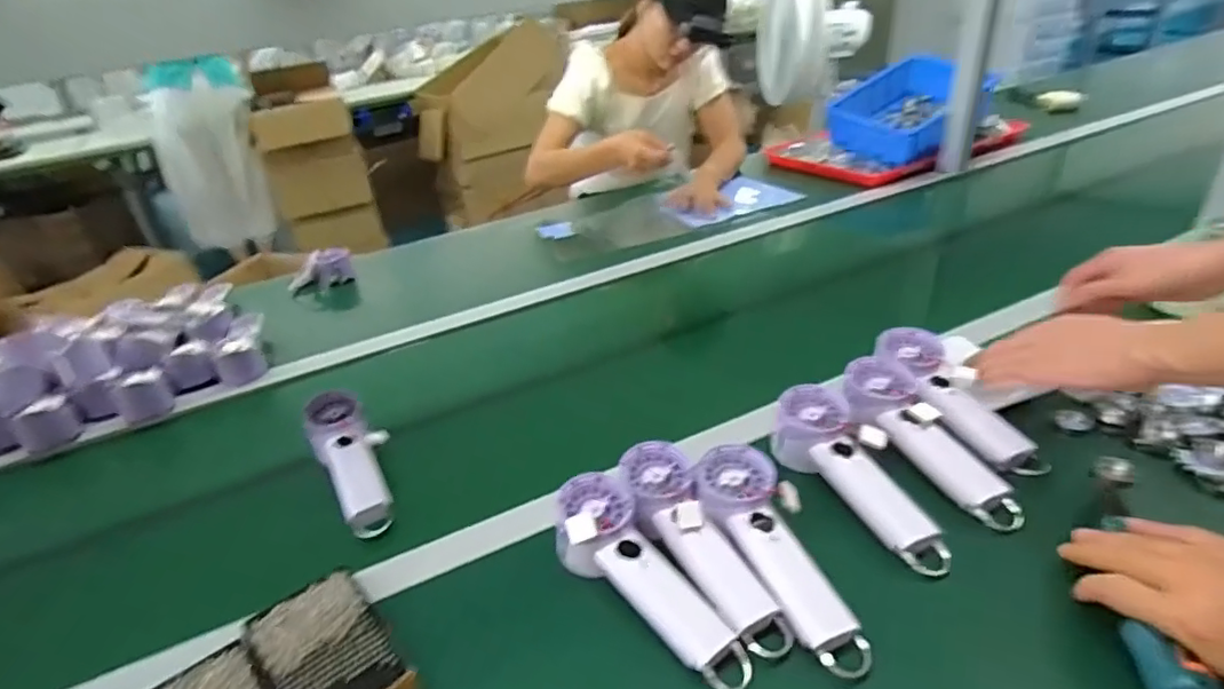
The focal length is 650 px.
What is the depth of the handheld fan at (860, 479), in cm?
58.7
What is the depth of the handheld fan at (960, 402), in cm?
65.8
